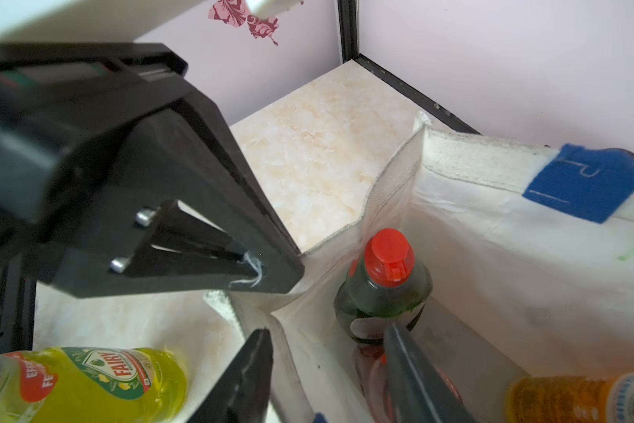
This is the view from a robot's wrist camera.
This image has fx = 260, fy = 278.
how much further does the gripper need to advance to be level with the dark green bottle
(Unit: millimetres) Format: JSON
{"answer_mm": 58}
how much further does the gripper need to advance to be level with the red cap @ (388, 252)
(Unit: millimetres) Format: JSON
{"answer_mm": 61}
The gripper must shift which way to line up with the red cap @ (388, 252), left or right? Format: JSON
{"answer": "right"}
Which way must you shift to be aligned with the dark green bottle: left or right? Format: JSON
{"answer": "right"}
